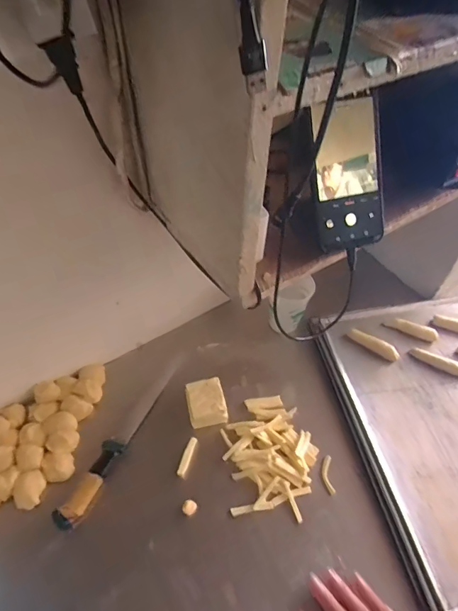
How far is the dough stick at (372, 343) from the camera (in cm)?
72.0
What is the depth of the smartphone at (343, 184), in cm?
42.9
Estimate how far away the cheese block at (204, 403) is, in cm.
65.5
